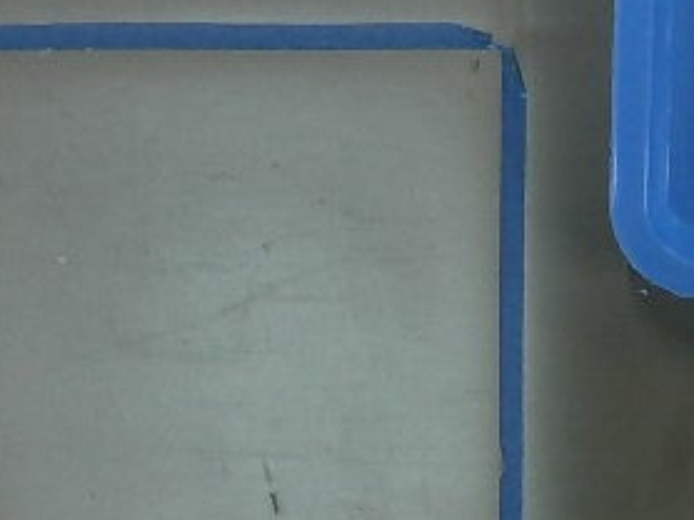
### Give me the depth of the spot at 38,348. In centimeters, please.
Roughly 50.4 centimeters.

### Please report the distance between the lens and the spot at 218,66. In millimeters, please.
That's 475 millimeters.

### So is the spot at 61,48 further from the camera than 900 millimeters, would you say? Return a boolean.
false

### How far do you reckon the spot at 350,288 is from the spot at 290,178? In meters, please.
I'd say 0.050 meters.

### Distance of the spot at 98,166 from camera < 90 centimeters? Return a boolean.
true

